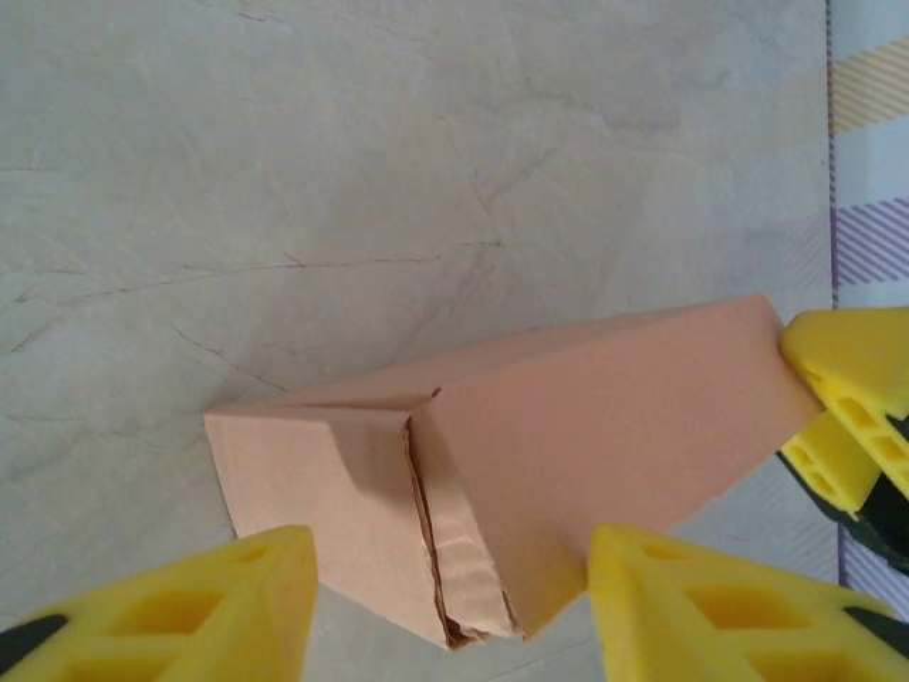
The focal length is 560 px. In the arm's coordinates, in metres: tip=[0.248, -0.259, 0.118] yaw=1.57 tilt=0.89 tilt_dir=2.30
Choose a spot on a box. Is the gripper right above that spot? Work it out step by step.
Box: at (597, 426)
Where the gripper would land: (451, 553)
Offset right in the picture ≈ 0.033 m
Offset up in the picture ≈ 0.020 m
Picture right, in the arm's axes = (cos(yaw), sin(yaw)) = (cos(1.57), sin(1.57)) = (0.001, 1.000)
Picture up, in the arm's axes = (-sin(yaw), cos(yaw)) = (-1.000, 0.001)
Move = offset right · picture right + offset up · picture up = 0.033 · (0.001, 1.000) + 0.020 · (-1.000, 0.001) = (-0.020, 0.033) m
Goal = tip + move = (0.248, -0.259) + (-0.020, 0.033) = (0.228, -0.226) m
Length of the move = √((-0.020)² + 0.033²) = 0.039 m
Lined up (within 0.02 m)? 0.039 ≥ 0.02, so no
